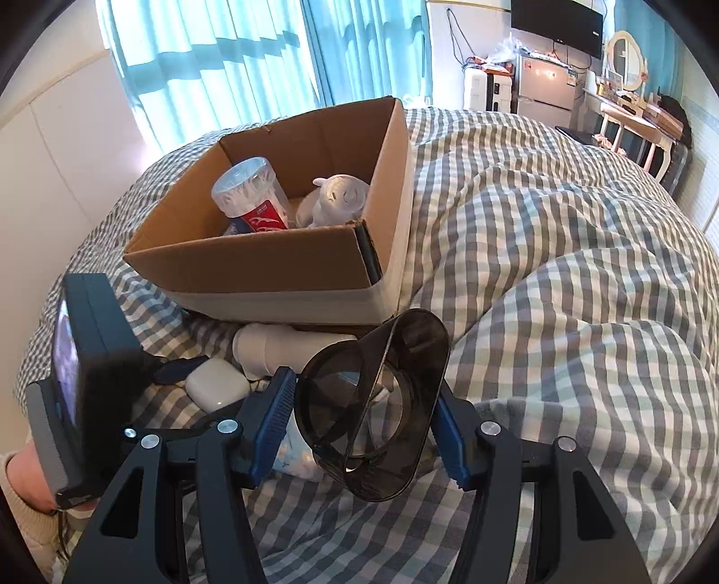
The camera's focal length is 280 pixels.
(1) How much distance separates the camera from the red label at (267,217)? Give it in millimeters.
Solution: 239
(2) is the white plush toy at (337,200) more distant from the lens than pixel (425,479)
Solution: yes
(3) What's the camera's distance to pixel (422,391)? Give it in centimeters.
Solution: 10
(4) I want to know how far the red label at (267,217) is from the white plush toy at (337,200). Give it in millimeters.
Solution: 71
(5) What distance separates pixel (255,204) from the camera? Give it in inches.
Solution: 9
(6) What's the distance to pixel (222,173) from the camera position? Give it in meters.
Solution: 0.28
